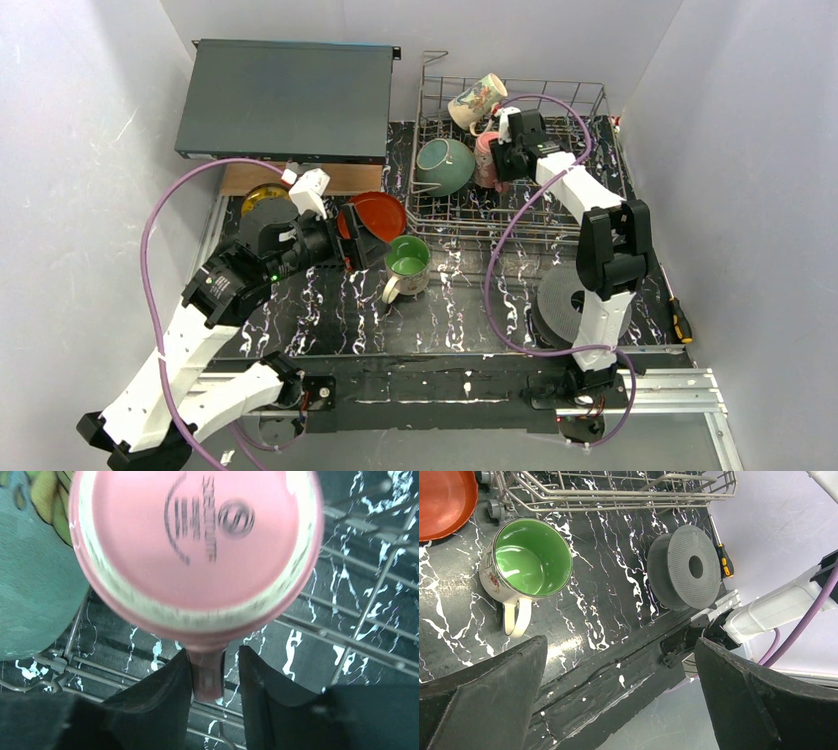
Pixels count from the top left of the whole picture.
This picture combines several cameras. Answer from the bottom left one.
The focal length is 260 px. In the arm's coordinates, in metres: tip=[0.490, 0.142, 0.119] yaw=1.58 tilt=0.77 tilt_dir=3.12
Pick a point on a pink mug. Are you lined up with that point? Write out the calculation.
Pink mug: pixel (198, 538)
Where the gripper would land if lowered straight down: (216, 650)
Error right in the image ≈ -0.008 m
Error up in the image ≈ 0.051 m
Image right, in the arm's axes = (cos(yaw), sin(yaw)) = (cos(1.58), sin(1.58)) = (-0.009, 1.000)
Image up, in the arm's axes = (-sin(yaw), cos(yaw)) = (-1.000, -0.009)
Move = error right × image right + error up × image up = -0.008 × (-0.009, 1.000) + 0.051 × (-1.000, -0.009) = (-0.051, -0.008) m
New position = tip + move = (0.490, 0.142) + (-0.051, -0.008) = (0.439, 0.134) m
Length of the move = √((-0.051)² + (-0.008)²) = 0.052 m
Lined up (within 0.02 m)? 0.052 ≥ 0.02, so no
